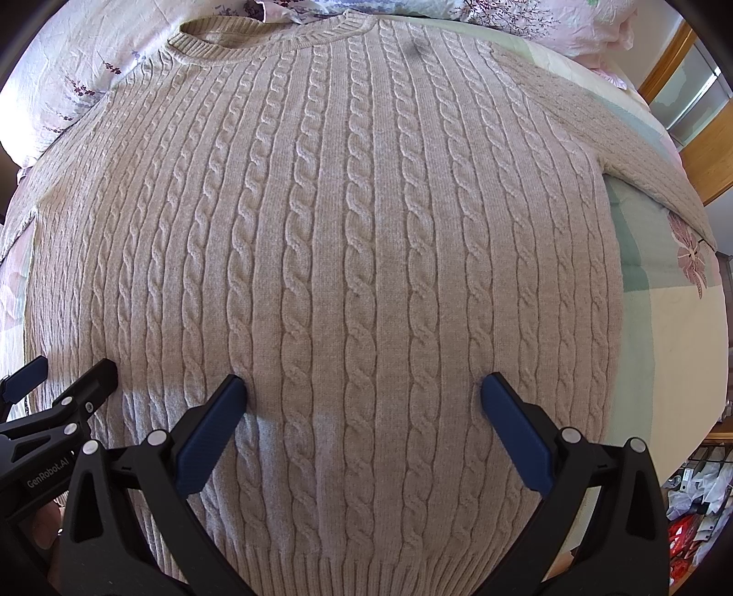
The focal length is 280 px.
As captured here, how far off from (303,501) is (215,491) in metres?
0.055

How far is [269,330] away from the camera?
144 mm

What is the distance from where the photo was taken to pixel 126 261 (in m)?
0.150

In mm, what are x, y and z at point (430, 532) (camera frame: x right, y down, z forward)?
(42, 140, 132)

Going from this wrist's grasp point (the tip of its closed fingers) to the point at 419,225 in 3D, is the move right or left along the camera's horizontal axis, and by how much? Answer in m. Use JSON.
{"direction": "right", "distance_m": 0.030}

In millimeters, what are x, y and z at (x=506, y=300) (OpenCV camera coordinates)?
(84, -5, 151)

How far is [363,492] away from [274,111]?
25.8cm

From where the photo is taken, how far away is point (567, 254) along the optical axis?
157 millimetres

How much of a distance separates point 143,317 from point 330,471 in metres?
0.152

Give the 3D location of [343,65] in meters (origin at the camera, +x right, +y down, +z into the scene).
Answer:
(-0.017, -0.200, 0.168)

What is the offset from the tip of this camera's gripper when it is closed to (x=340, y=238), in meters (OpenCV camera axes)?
(-0.014, -0.075, 0.021)

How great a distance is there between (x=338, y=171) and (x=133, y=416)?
0.690 ft

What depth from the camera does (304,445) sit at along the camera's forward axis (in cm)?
13.9

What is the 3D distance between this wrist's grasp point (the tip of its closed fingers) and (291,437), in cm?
5.3

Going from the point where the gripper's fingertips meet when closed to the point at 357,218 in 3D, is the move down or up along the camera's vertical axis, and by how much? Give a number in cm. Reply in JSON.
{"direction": "up", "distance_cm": 8.6}

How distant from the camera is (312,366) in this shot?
0.143 m

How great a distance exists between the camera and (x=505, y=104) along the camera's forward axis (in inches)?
6.82

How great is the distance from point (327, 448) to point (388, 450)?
0.033 meters

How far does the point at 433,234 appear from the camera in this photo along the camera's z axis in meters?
0.153

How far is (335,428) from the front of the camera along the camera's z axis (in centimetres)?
13.9

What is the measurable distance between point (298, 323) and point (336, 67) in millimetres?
207

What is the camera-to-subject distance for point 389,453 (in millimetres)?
139
